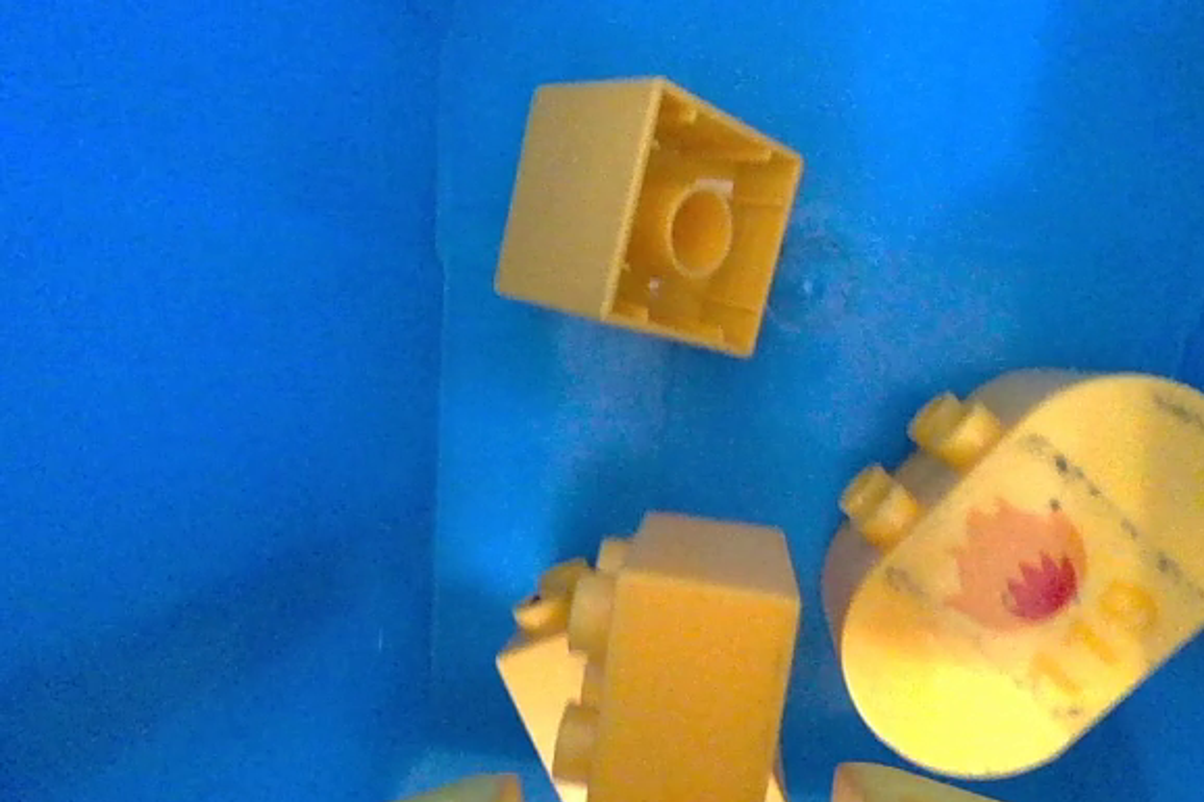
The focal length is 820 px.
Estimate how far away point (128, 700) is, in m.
0.080
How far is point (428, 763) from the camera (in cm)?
15.5
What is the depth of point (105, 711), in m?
0.077
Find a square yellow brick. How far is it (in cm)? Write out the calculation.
Pixel: (650, 209)
Endpoints: (518, 171), (781, 238)
Size in the image = sqrt((781 - 518)**2 + (238 - 171)**2) = 271 px
Real size ~ 4.2 cm
Distance = focal length * real size / size in the image = 820 * 4.2 / 271 = 12.7 cm
